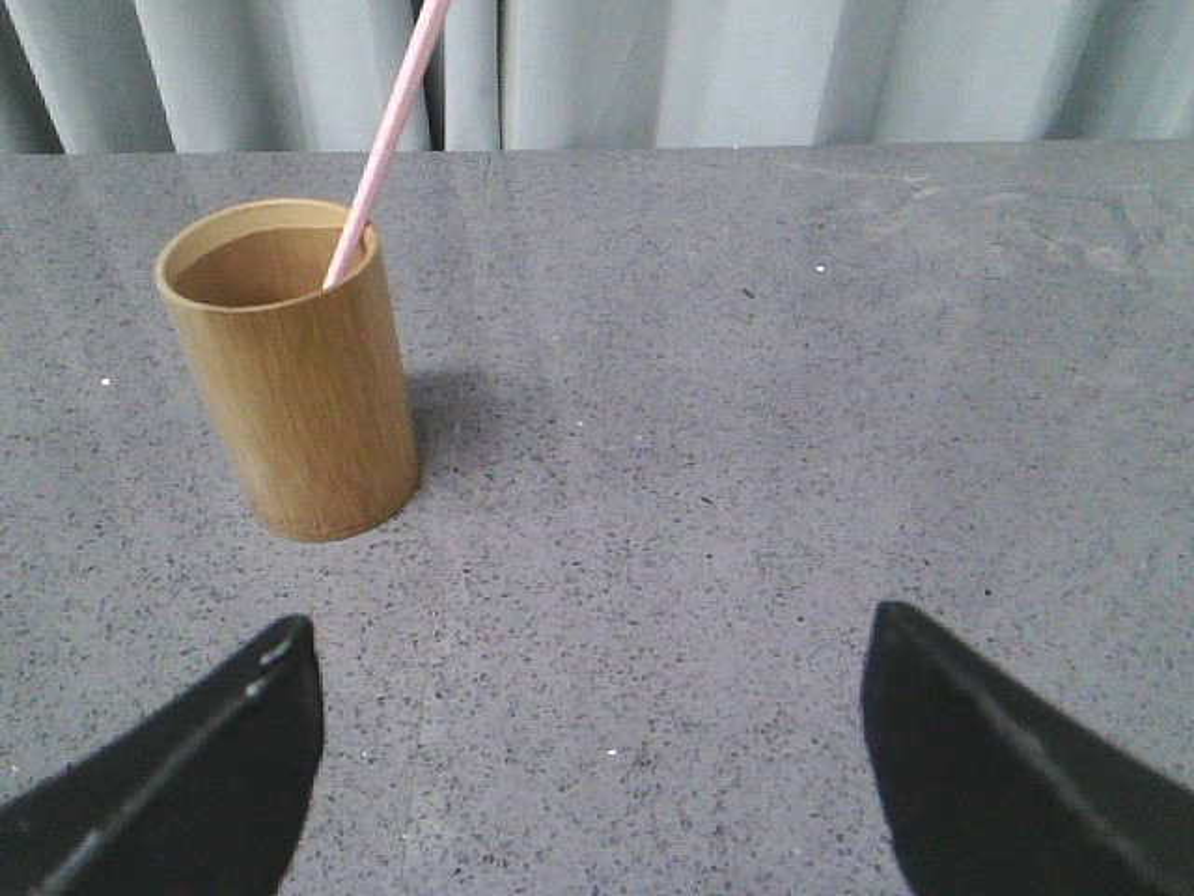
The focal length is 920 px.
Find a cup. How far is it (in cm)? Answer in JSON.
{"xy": [295, 364], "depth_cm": 34.0}
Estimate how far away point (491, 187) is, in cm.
64.8
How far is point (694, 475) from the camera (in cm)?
44.4
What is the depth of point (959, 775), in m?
0.091
